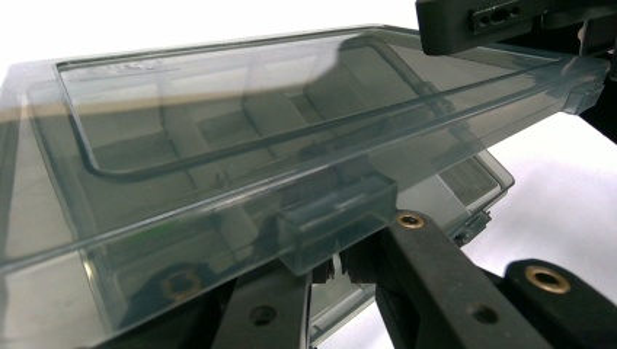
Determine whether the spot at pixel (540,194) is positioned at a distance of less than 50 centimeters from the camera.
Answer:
Yes
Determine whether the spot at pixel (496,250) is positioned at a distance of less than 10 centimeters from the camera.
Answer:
No
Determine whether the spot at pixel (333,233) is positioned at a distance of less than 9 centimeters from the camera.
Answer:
Yes
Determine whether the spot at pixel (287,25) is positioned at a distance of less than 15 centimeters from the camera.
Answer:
No
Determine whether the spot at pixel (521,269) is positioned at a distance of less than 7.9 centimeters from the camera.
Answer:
Yes
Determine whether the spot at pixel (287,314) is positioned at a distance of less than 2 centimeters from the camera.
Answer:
No
